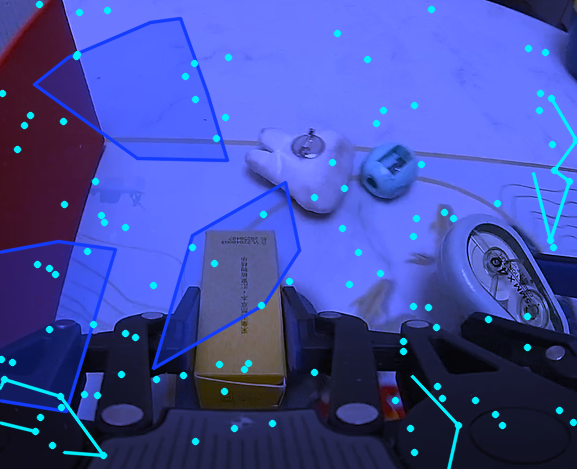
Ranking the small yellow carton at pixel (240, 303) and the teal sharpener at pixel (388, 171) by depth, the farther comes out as the teal sharpener.
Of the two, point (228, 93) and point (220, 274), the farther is point (228, 93).
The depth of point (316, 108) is 26.5 cm.
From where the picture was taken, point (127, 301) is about 18.3 cm away.
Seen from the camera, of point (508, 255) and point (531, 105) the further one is point (531, 105).
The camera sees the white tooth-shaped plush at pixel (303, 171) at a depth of 20.8 cm.
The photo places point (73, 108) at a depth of 17.4 cm.
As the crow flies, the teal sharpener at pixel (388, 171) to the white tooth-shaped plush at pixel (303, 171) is 5.0 cm.
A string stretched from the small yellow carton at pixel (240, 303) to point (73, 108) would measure 13.1 cm.
